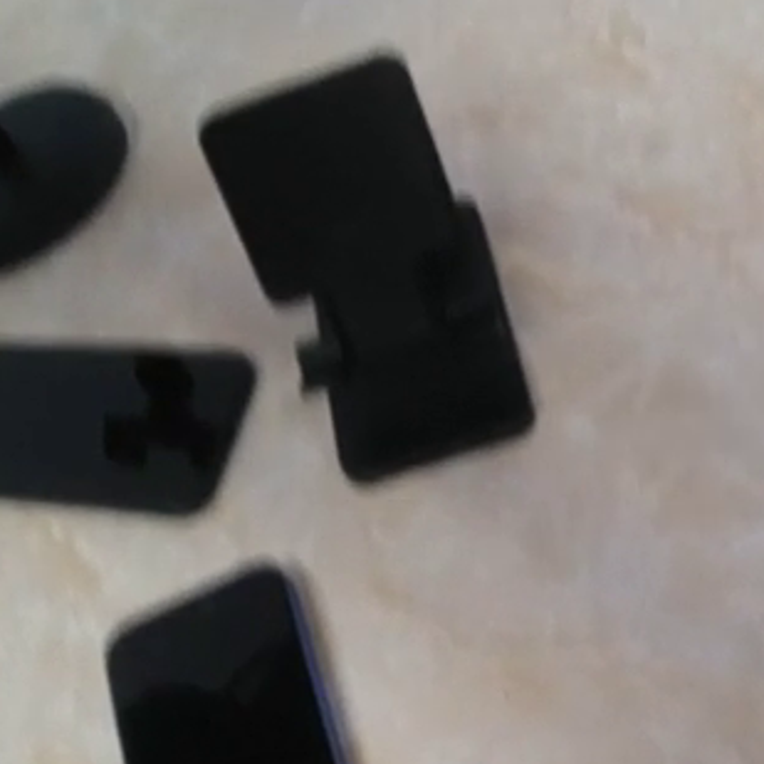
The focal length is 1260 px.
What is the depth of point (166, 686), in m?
0.405
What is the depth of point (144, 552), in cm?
44.5
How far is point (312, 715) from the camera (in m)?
0.388
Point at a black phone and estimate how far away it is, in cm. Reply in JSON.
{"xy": [63, 426], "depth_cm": 47.6}
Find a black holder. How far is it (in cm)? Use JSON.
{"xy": [349, 216], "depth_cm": 38.8}
